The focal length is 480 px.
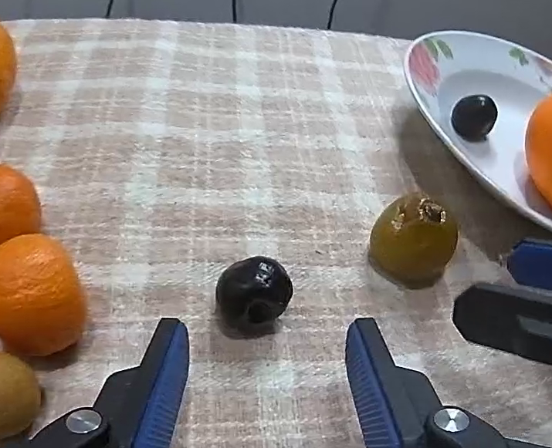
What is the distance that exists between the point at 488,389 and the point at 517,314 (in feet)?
0.169

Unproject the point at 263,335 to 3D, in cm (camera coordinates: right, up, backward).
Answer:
(-0.4, -3.8, -15.9)

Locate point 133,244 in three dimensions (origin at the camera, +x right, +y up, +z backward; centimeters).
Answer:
(-5.3, -0.8, -17.3)

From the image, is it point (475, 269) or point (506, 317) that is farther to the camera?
point (475, 269)

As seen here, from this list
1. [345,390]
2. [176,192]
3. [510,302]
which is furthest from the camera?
[176,192]

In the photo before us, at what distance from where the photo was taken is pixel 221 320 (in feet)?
0.526

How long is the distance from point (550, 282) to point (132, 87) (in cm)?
21.5

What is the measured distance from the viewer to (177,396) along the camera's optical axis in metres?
0.108

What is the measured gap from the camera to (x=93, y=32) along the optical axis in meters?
0.262

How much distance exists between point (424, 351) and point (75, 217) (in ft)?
0.469

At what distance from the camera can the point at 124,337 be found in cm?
14.9

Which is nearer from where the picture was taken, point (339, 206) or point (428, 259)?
point (428, 259)

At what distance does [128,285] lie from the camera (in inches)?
6.39

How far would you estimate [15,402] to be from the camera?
0.361 ft

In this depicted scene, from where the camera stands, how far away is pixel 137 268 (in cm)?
16.7

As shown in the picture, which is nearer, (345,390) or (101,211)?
(345,390)

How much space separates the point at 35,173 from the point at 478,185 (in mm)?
214

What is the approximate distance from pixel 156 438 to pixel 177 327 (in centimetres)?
3.5

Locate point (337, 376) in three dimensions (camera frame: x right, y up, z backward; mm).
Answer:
(21, -51, -153)

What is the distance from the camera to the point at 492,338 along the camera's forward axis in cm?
12.5

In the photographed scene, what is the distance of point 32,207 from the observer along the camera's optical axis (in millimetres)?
152

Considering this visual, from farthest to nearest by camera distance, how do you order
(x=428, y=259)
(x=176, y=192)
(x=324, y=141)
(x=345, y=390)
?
(x=324, y=141)
(x=176, y=192)
(x=428, y=259)
(x=345, y=390)

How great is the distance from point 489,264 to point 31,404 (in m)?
0.187
